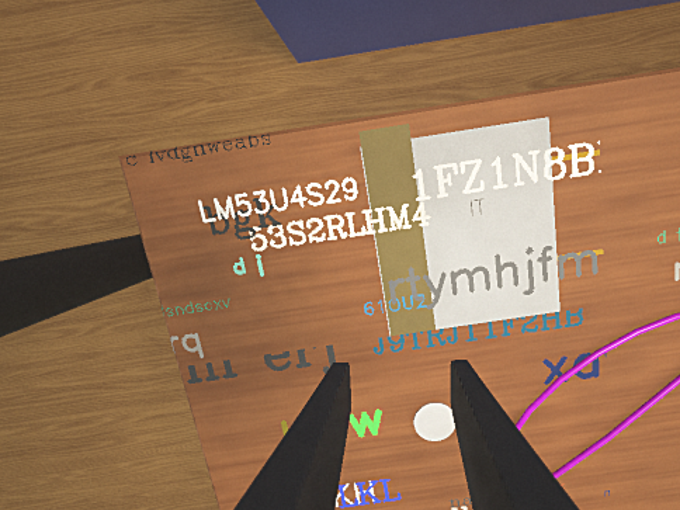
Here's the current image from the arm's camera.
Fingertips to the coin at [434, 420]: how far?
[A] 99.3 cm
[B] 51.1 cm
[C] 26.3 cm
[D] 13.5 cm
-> D
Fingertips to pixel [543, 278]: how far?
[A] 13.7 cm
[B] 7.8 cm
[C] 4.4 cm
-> A
